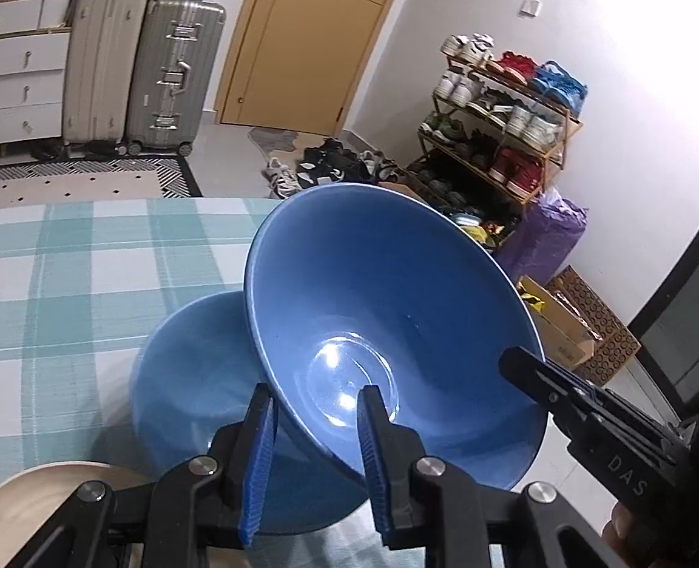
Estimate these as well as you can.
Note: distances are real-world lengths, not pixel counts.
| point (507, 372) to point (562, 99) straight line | 176 centimeters |
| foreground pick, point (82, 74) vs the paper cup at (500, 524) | no paper cup in view |
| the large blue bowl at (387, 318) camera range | 25 centimeters |
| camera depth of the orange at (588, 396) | not in this picture |
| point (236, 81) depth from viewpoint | 227 centimeters |
